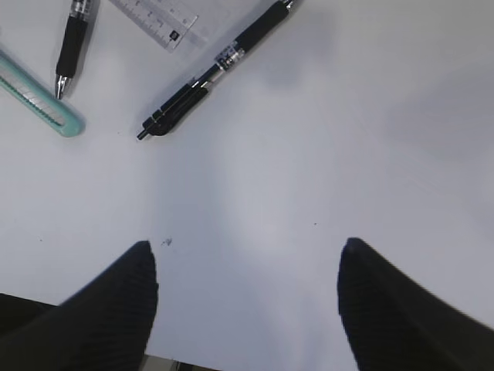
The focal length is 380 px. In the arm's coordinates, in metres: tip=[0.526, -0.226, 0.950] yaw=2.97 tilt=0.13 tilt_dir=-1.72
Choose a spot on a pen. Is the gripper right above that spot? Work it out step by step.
Pen: at (165, 119)
Where the gripper would land: (241, 141)
Gap right in the picture ≈ -0.052 m
Gap up in the picture ≈ 0.017 m
Picture right, in the arm's axes = (cos(yaw), sin(yaw)) = (cos(2.97), sin(2.97)) = (-0.985, 0.171)
Picture up, in the arm's axes = (-sin(yaw), cos(yaw)) = (-0.171, -0.985)
Move = gap right × picture right + gap up × picture up = -0.052 × (-0.985, 0.171) + 0.017 × (-0.171, -0.985) = (0.048, -0.026) m
Target = tip + move = (0.526, -0.226) + (0.048, -0.026) = (0.574, -0.252) m
Length of the move = √(0.048² + (-0.026)²) = 0.055 m
Lined up (within 0.02 m)? 0.055 ≥ 0.02, so no
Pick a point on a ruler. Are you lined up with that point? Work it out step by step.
Ruler: at (167, 19)
Where the gripper would land: (241, 141)
Gap right in the picture ≈ -0.046 m
Gap up in the picture ≈ 0.080 m
Picture right, in the arm's axes = (cos(yaw), sin(yaw)) = (cos(2.97), sin(2.97)) = (-0.985, 0.171)
Picture up, in the arm's axes = (-sin(yaw), cos(yaw)) = (-0.171, -0.985)
Move = gap right × picture right + gap up × picture up = -0.046 × (-0.985, 0.171) + 0.080 × (-0.171, -0.985) = (0.032, -0.087) m
Target = tip + move = (0.526, -0.226) + (0.032, -0.087) = (0.558, -0.313) m
Length of the move = √(0.032² + (-0.087)²) = 0.093 m
Lined up (within 0.02 m)? 0.093 ≥ 0.02, so no
